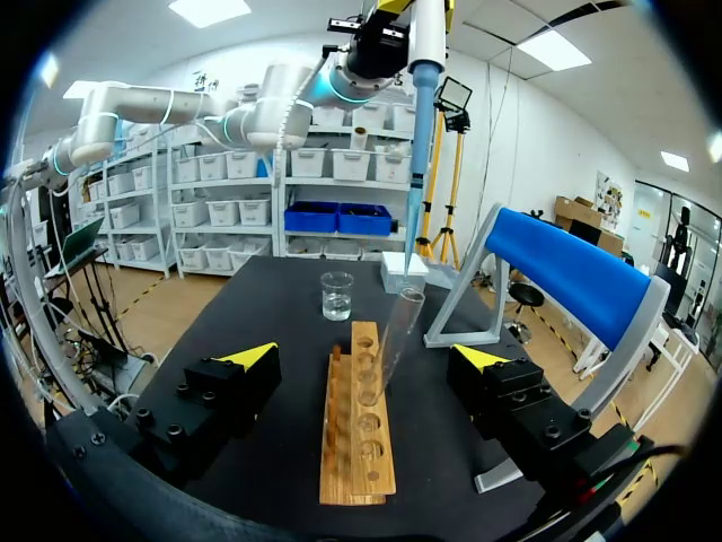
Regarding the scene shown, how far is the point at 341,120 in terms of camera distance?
1.640 m

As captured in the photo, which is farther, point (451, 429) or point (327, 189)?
point (327, 189)

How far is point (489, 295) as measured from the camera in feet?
7.355

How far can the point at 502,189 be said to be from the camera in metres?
2.344

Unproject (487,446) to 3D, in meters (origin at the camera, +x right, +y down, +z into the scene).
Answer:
(0.161, 0.241, 0.215)

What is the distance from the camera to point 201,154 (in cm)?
190.8

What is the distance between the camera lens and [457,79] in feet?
6.032

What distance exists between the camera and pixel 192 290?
5.847ft

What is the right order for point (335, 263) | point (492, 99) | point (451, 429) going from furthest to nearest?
1. point (492, 99)
2. point (335, 263)
3. point (451, 429)

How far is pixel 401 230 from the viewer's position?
2026mm

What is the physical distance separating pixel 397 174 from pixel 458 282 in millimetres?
1554

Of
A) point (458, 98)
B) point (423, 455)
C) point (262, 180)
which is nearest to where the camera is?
point (423, 455)

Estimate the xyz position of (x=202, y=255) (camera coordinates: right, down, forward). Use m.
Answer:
(-1.534, -0.083, 1.855)

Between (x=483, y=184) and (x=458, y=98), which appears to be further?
(x=483, y=184)

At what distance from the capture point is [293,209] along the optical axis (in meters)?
2.049

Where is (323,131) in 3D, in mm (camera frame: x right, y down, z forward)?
(-324, -1008, 1587)

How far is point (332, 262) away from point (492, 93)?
270.9 centimetres

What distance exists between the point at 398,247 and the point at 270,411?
2.209 meters

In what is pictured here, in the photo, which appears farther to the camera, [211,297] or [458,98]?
[211,297]

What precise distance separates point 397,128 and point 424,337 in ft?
5.574

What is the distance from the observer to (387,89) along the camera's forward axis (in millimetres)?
1892

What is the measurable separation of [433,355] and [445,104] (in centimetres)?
170.8

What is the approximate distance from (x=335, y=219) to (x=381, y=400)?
1.678 m
